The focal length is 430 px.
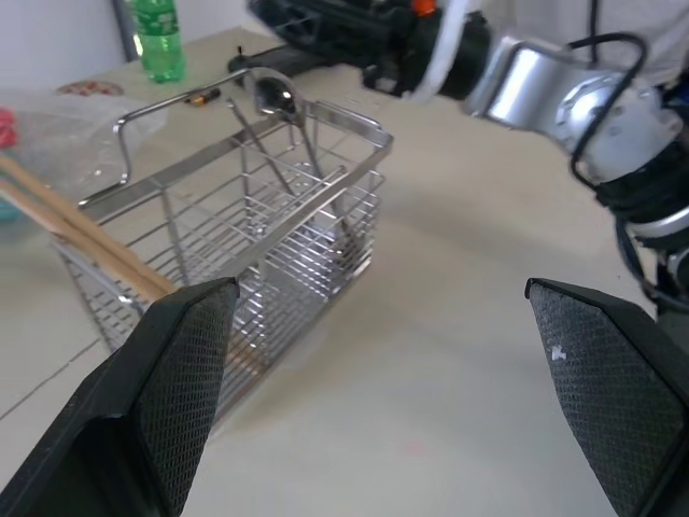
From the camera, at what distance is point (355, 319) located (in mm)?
354

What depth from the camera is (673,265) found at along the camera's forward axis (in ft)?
0.894

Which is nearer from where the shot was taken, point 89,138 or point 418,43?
point 418,43

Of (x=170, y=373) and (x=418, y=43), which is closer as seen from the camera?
(x=170, y=373)

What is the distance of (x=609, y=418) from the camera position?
72mm

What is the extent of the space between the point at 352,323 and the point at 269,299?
9.0cm

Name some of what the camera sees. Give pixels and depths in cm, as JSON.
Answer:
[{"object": "metal spoon", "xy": [272, 99], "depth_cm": 29.8}]

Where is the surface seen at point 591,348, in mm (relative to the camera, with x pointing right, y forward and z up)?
(45, 78, -16)

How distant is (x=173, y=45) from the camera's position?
619 millimetres

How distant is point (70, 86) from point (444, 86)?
0.561 m

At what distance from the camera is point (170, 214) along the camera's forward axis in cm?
26.2

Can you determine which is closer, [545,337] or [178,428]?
[178,428]

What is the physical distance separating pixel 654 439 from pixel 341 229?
267 millimetres

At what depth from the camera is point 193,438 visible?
0.074m

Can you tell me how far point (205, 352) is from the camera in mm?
81

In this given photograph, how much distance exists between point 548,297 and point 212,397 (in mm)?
75

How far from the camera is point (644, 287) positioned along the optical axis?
0.304m

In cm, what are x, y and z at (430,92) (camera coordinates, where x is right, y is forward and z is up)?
(4.8, 24.5, 9.6)
